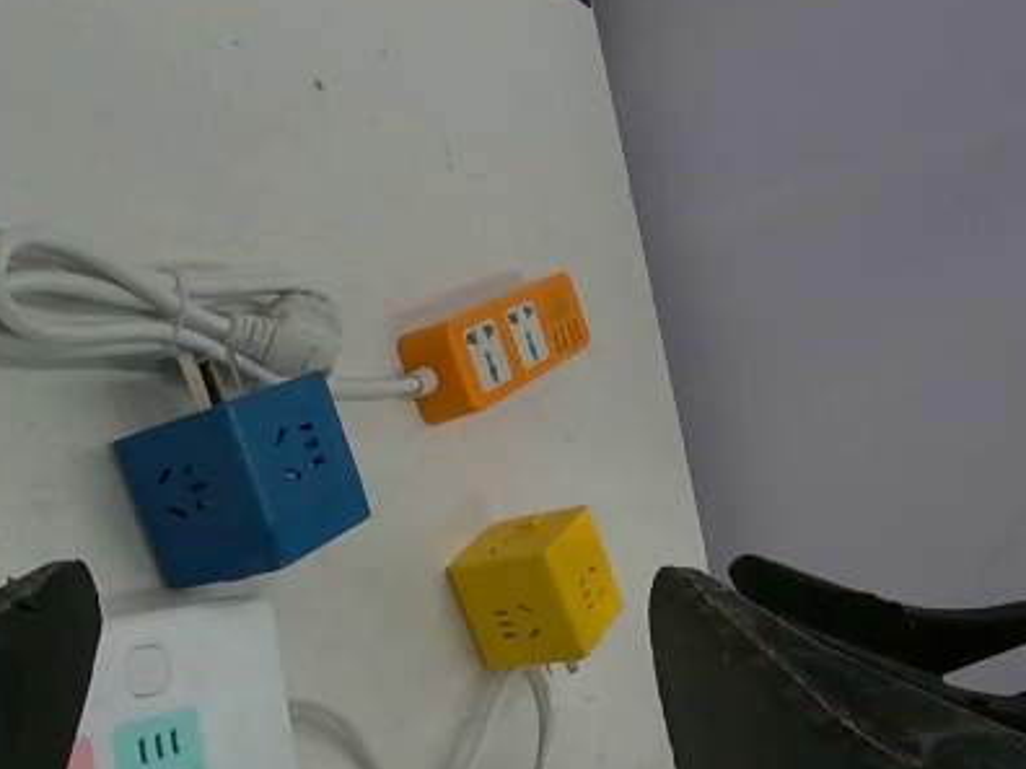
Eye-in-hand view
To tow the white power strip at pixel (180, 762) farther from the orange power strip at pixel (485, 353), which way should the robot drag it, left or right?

Left

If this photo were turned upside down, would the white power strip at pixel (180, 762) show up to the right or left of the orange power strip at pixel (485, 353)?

Right

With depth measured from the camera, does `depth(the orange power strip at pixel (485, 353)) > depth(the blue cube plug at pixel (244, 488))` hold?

Yes

